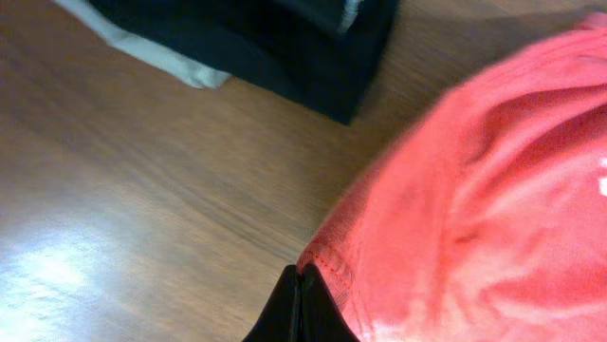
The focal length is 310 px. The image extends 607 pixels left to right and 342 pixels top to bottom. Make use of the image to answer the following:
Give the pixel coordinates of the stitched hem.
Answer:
[326, 261]

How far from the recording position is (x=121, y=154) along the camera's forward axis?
26.1cm

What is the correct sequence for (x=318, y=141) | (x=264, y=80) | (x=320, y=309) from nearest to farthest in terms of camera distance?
1. (x=320, y=309)
2. (x=264, y=80)
3. (x=318, y=141)

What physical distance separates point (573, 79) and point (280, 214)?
0.268 m

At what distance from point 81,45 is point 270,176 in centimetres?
19.3

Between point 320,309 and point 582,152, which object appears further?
point 582,152

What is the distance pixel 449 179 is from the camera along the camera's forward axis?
25.9cm

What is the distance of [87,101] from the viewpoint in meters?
0.258

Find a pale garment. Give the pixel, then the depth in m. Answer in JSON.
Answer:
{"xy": [162, 57], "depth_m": 0.233}

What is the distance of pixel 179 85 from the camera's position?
0.257 metres

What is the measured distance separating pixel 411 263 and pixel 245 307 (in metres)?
0.149

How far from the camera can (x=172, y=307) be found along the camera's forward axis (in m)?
0.270

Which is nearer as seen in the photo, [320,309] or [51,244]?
[320,309]

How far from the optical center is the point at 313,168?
0.261 meters

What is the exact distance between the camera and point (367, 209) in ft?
0.838

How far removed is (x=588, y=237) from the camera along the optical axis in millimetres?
262

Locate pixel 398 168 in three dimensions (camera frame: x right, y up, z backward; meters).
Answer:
(0.078, 0.003, -0.256)

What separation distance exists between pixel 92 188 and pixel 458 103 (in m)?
0.318

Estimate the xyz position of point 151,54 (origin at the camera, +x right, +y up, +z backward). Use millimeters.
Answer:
(-118, 90, -236)
